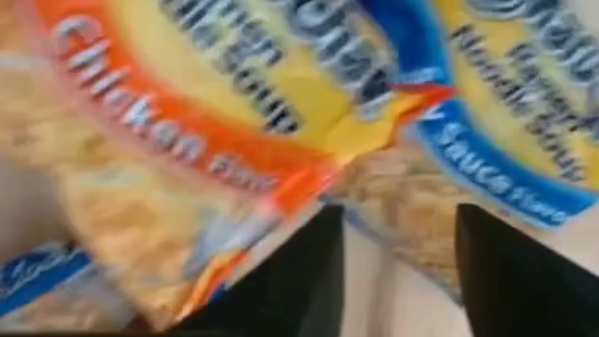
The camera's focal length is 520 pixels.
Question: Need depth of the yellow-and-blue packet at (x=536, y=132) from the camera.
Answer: 16.5 cm from the camera.

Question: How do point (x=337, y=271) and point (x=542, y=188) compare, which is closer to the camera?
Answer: Closer: point (x=337, y=271)

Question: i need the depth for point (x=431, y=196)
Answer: 17.8 cm.

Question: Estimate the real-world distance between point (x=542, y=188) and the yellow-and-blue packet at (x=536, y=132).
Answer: approx 2.0 cm

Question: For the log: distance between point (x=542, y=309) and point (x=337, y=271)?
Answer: approx 3.3 cm

